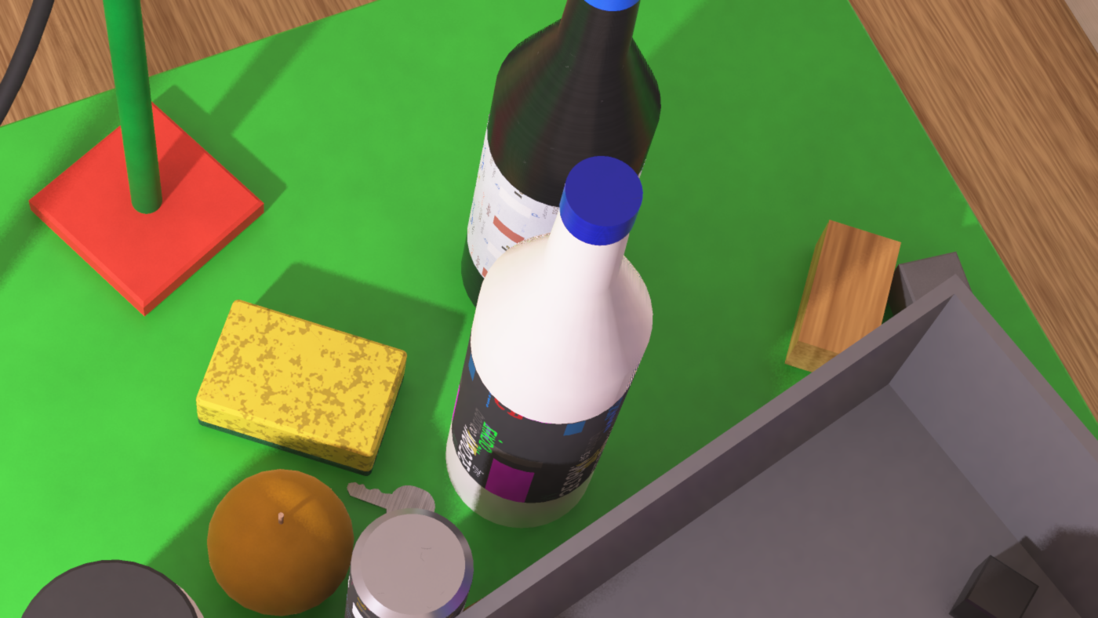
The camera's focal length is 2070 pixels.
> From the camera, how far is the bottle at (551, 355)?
Approx. 86.3 cm
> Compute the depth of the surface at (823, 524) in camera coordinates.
Approx. 106.1 cm
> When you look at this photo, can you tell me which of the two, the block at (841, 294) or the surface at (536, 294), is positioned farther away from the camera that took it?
The block at (841, 294)
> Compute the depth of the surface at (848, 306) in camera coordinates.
Approx. 108.1 cm
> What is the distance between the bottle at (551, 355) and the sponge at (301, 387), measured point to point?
Approx. 20.7 cm
